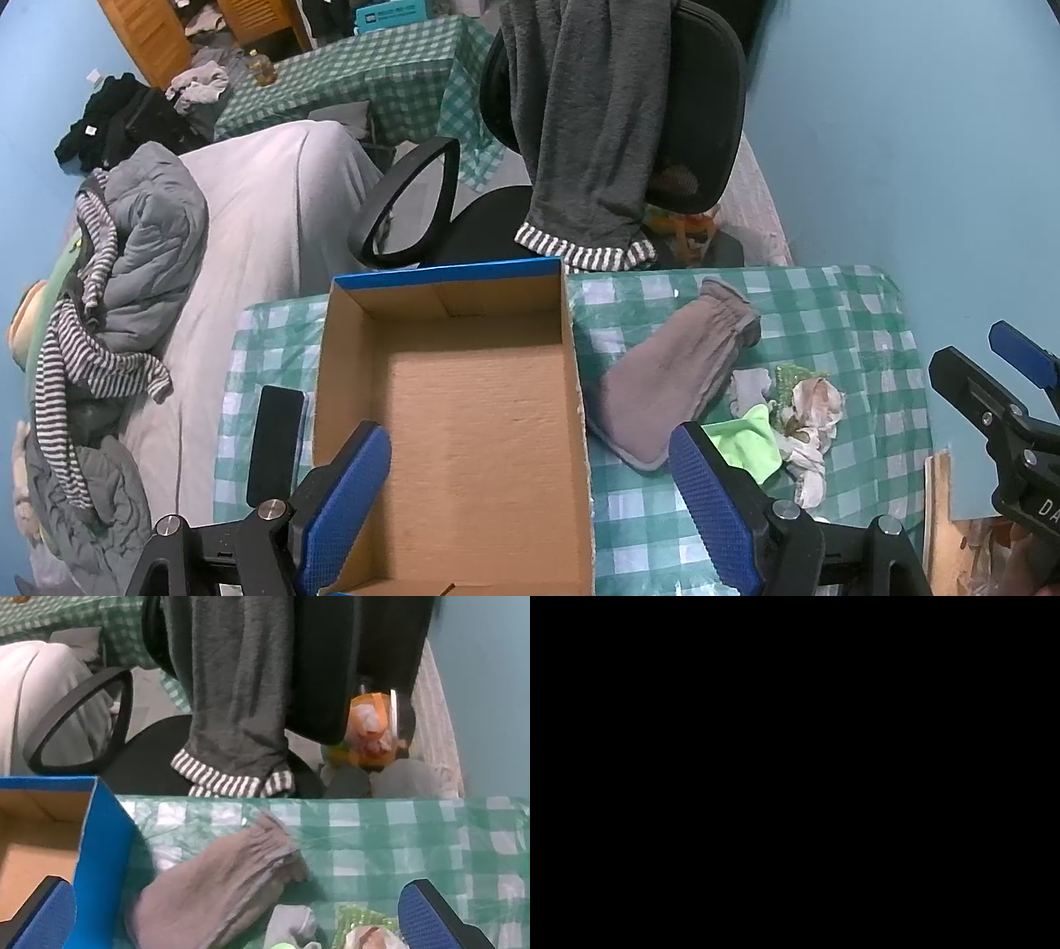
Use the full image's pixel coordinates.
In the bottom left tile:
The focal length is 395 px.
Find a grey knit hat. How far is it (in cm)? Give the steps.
Position in the image: (217, 906)
Opposite edges: (188, 859), (241, 933)
Apparent size = √((241 - 188)² + (933 - 859)²) = 91 px
Real size ≈ 9.2 cm
Depth = focal length · real size / apparent size = 395 · 9.2 / 91 = 39.9 cm
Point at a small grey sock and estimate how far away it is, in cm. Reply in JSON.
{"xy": [294, 925], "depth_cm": 34.4}
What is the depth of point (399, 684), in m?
1.165
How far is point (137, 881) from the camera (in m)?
0.437
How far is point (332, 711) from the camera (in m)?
0.588
